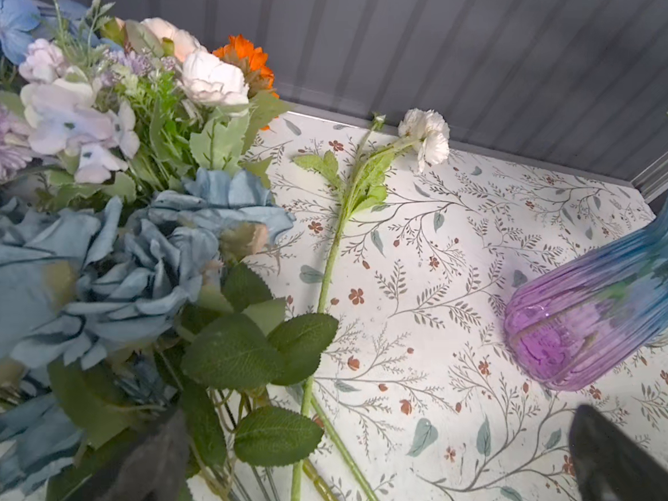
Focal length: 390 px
> How far from the tips of my gripper is the purple-blue vase at pixel [602, 304]? In inches, please. Format: JSON
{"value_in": 11.7}
> Is the green leaf at pixel [278, 438] sitting left or right of the fingertips? Format: JSON
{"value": "left"}
> Along the gripper's pointing direction, would the green leaf at pixel [278, 438] lie beyond a 1.8 inches advance? Format: JSON
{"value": true}
> Find how much the green leaf at pixel [278, 438] is above or below the end effector axis, per the wrist camera. In inches, please. Format: JSON Positive means up.
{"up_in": -4.6}
